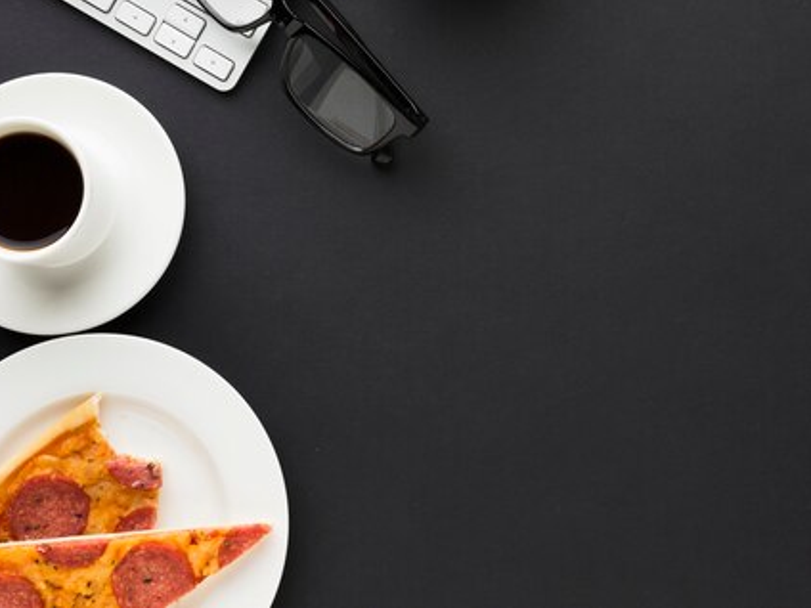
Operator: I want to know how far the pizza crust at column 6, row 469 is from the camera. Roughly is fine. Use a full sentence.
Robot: Measured from the camera, the pizza crust at column 6, row 469 is 89 centimetres away.
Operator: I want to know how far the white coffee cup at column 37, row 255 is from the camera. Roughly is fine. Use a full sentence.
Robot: Measured from the camera, the white coffee cup at column 37, row 255 is 85 centimetres away.
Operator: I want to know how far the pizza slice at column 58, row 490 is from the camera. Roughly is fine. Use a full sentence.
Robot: Measured from the camera, the pizza slice at column 58, row 490 is 90 centimetres away.
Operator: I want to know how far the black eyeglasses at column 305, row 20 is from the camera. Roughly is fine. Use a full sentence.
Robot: Measured from the camera, the black eyeglasses at column 305, row 20 is 90 centimetres away.
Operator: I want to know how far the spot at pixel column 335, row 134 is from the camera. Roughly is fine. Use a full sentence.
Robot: Measured from the camera, the spot at pixel column 335, row 134 is 91 centimetres away.
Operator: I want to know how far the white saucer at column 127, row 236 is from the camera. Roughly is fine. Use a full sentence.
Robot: Measured from the camera, the white saucer at column 127, row 236 is 89 centimetres away.
